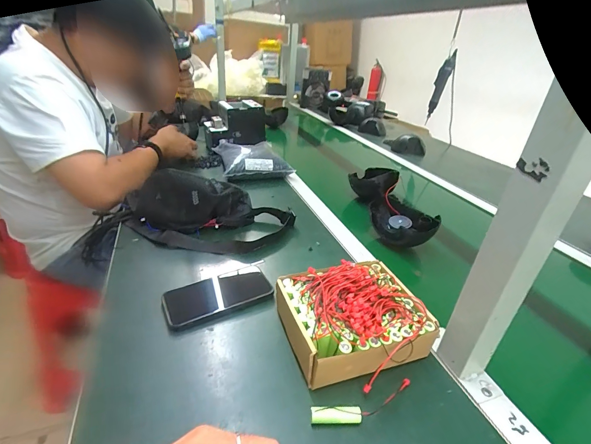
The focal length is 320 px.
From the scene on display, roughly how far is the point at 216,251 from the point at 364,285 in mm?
282

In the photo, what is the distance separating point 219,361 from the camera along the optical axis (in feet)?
1.204

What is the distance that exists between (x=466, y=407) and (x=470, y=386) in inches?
1.19

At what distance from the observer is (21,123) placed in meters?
0.624

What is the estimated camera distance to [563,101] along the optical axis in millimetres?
241

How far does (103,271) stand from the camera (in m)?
0.816

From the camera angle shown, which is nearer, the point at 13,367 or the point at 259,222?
the point at 259,222

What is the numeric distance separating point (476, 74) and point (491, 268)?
117.5cm

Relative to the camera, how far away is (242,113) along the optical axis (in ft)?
3.328

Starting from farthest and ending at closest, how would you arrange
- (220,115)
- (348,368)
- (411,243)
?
1. (220,115)
2. (411,243)
3. (348,368)

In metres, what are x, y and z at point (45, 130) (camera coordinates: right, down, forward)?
(-0.496, -0.181, 0.627)

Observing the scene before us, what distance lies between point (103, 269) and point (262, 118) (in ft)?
2.133

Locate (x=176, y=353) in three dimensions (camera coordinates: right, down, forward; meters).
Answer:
(-0.141, 0.155, 0.374)

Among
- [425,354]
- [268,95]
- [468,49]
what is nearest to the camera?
[425,354]

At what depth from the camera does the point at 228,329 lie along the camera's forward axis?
1.343 ft

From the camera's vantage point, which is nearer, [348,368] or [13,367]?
[348,368]

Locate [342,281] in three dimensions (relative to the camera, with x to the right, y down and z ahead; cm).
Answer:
(5.9, 7.5, 39.8)

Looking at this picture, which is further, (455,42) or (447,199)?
(447,199)

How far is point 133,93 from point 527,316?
1.341 m

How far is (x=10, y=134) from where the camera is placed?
2.045 ft

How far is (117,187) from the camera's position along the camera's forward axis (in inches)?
28.60

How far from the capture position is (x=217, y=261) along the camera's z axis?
54.3 cm

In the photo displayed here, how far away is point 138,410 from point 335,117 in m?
1.431
